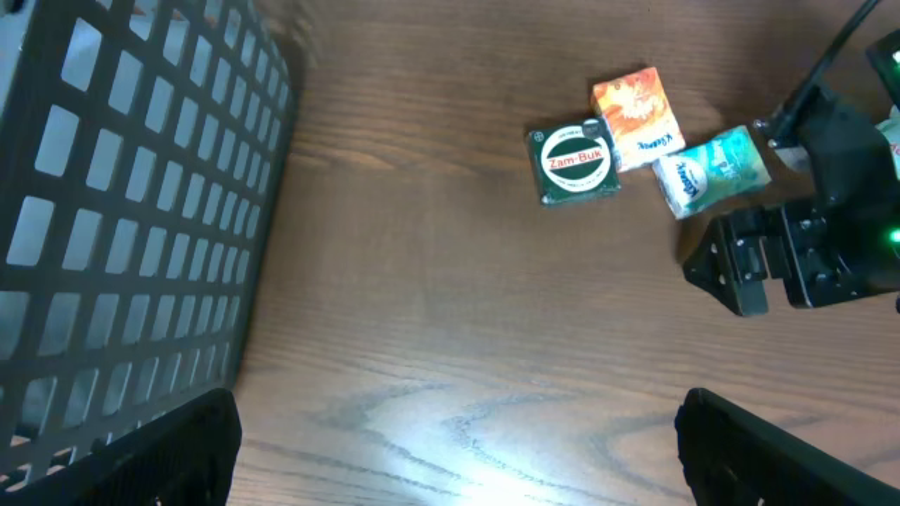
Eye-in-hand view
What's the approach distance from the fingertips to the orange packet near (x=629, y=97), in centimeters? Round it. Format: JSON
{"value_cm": 32}
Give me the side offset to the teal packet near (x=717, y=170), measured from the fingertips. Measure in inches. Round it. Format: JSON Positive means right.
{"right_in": 8}
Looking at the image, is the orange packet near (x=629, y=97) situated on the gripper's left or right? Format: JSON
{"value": "right"}
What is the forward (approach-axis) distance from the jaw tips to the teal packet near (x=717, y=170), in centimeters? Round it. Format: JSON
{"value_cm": 28}
